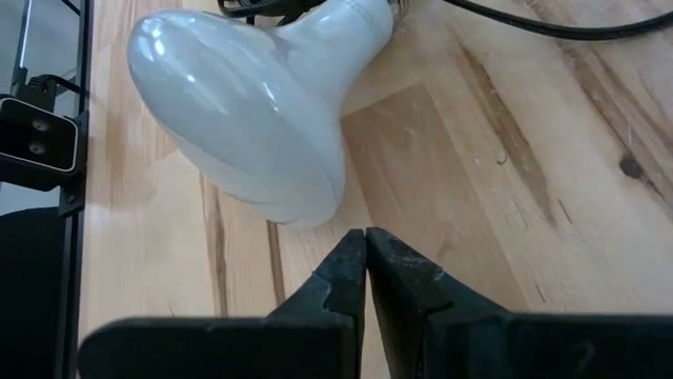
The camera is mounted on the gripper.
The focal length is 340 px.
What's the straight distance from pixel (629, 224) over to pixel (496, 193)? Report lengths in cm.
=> 4.2 centimetres
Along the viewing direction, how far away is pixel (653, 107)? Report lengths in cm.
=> 12.2 centimetres
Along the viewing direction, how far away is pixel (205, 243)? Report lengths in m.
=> 0.179 metres
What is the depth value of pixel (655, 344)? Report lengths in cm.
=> 3.5 centimetres
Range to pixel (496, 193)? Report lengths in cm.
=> 13.3 centimetres
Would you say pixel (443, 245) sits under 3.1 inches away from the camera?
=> no
